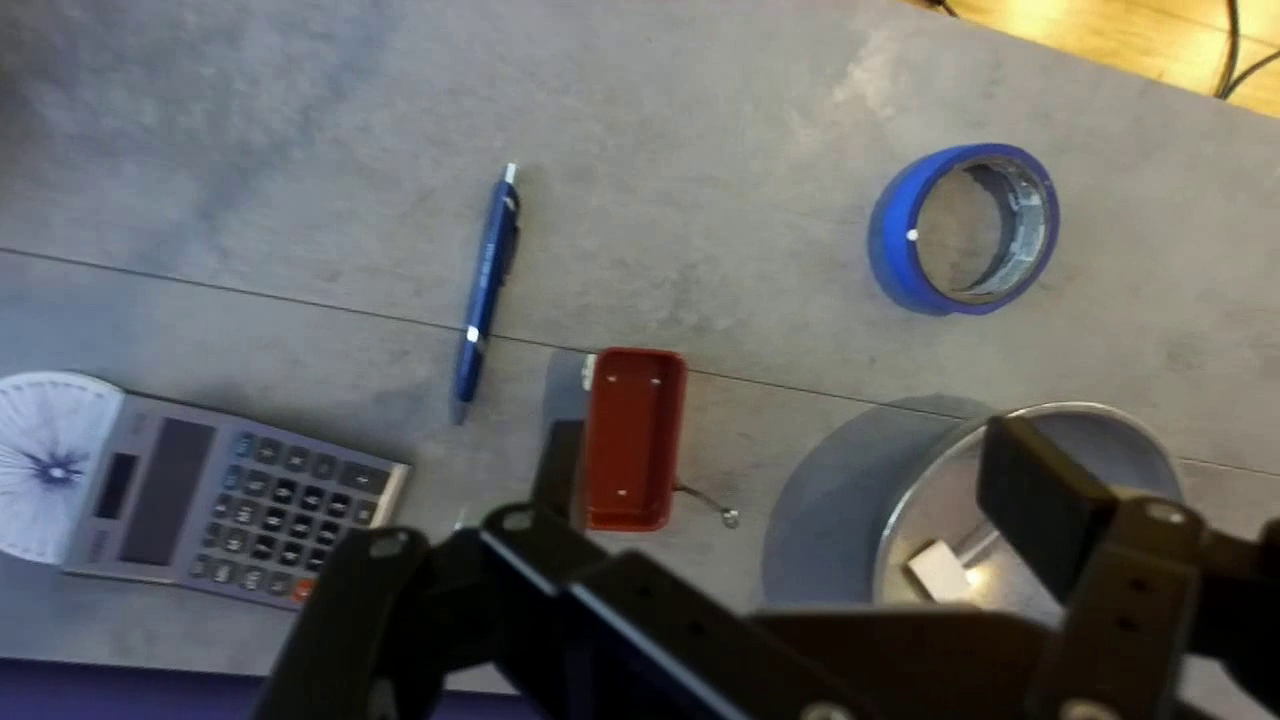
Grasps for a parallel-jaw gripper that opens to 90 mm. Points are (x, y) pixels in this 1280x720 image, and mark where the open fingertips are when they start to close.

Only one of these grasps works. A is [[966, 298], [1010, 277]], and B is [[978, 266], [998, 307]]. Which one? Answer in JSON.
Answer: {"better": "B", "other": "too_narrow"}

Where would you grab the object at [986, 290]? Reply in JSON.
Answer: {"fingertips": [[970, 188], [980, 126]]}

